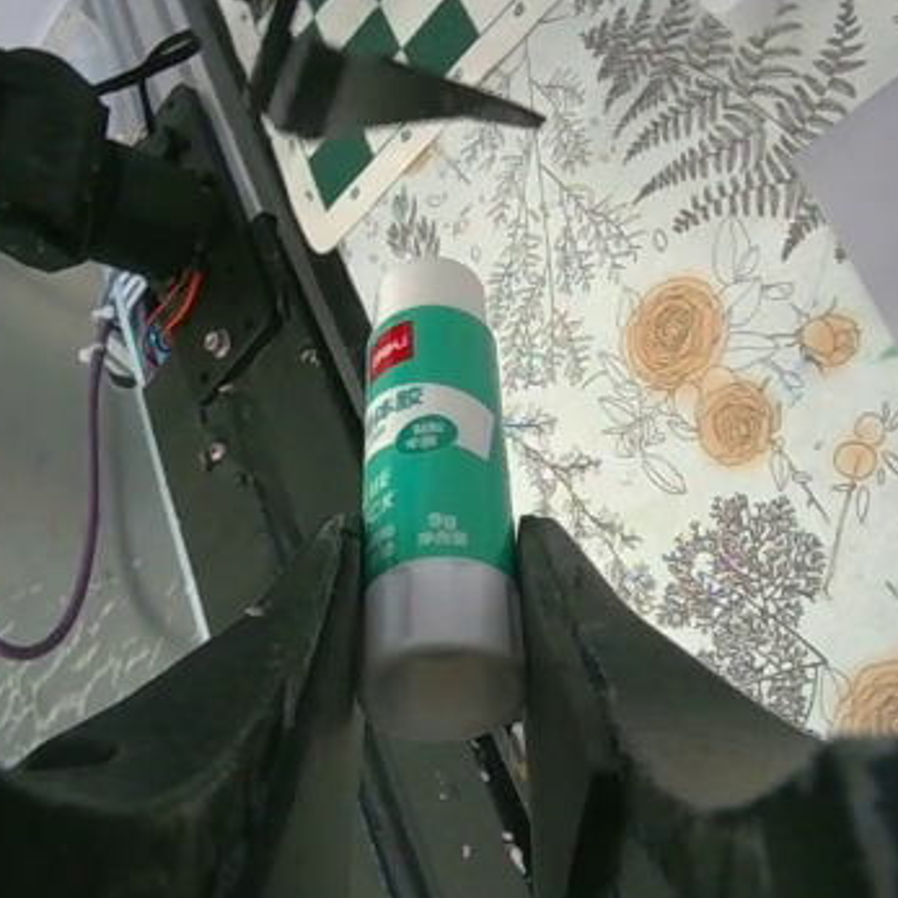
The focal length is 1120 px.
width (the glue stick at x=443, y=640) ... 0.7 inches
